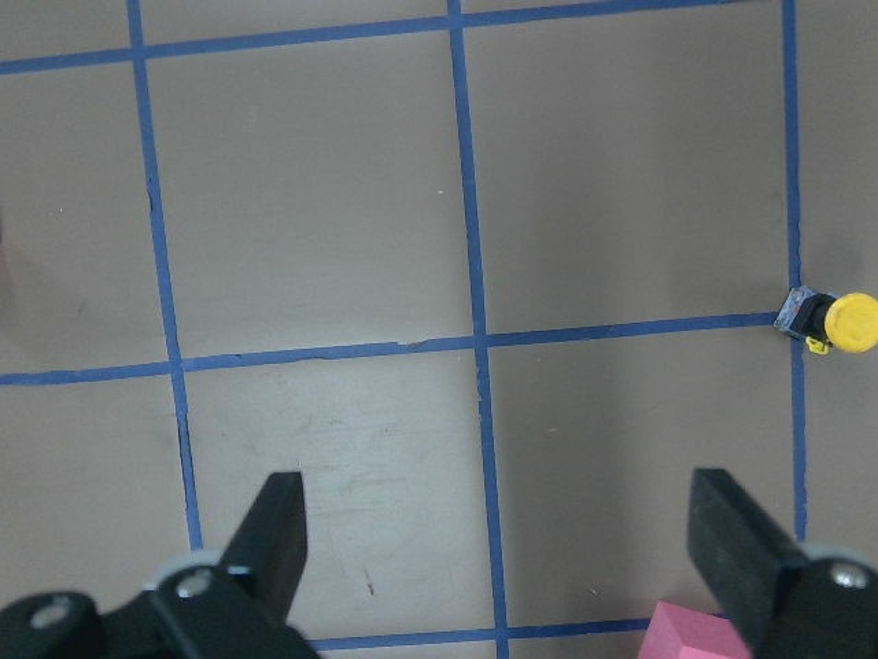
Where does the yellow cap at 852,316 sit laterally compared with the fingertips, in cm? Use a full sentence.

Centering the tool tip on the yellow cap at 852,316 calls for a sideways translation of 24.2 centimetres to the right.

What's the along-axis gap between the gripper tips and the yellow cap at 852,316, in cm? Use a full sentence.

Counting only the direction the gripper points, the yellow cap at 852,316 is ahead of the jaw tips by 26.3 centimetres.

